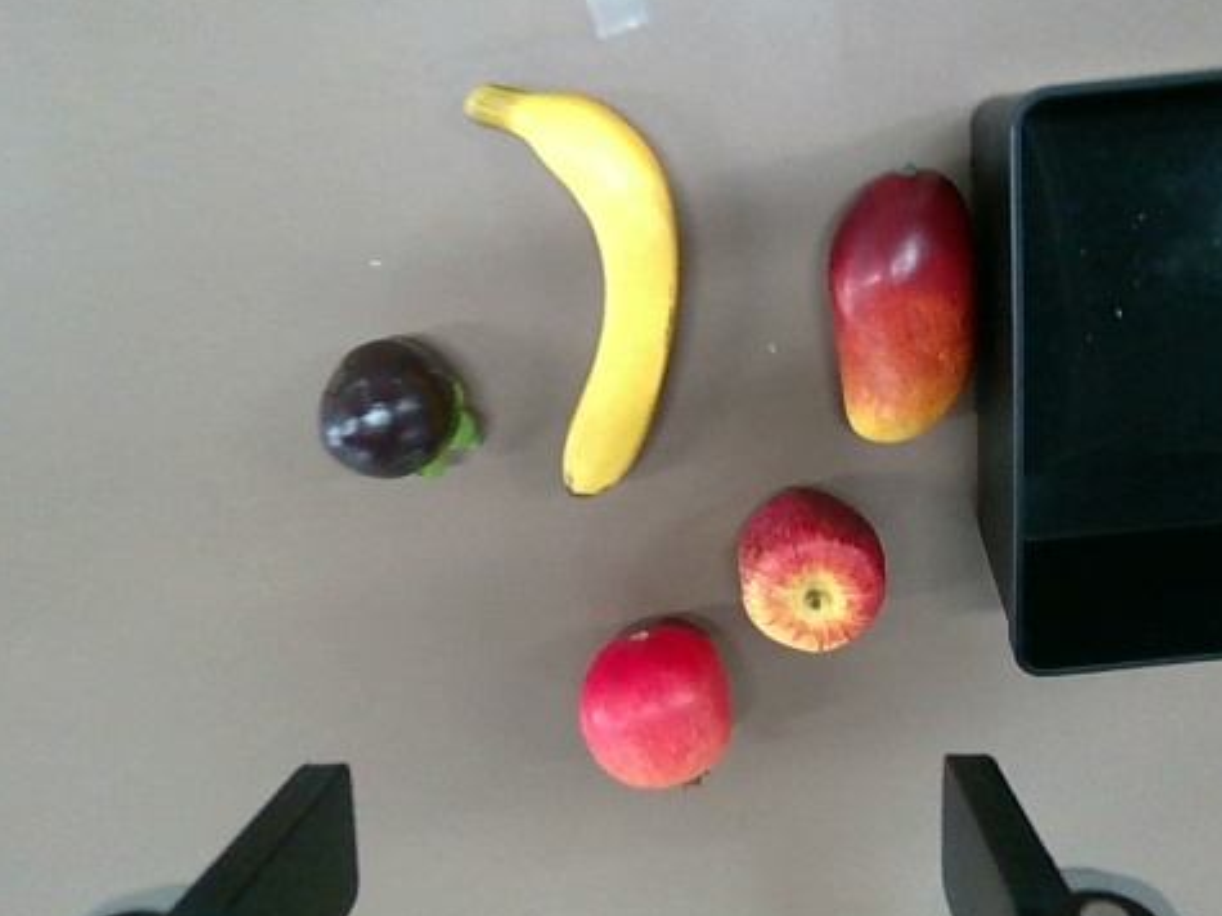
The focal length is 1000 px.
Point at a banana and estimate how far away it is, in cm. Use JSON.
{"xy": [592, 150], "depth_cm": 41.9}
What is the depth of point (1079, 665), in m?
0.417
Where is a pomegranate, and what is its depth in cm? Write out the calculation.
Position in the image: (654, 703)
Opposite edges: (643, 629), (669, 787)
Size in the image = √((669 − 643)² + (787 − 629)²) = 160 px
Actual size ≈ 7.7 cm
Depth = focal length × actual size ÷ size in the image = 1000 × 7.7 ÷ 160 = 48.1 cm
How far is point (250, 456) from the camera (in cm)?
49.5
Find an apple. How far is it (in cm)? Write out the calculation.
Position in the image: (809, 554)
Opposite edges: (811, 490), (811, 652)
Size in the image = 652 − 490 = 162 px
Actual size ≈ 7.5 cm
Depth = focal length × actual size ÷ size in the image = 1000 × 7.5 ÷ 162 = 46.3 cm
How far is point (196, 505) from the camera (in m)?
0.504
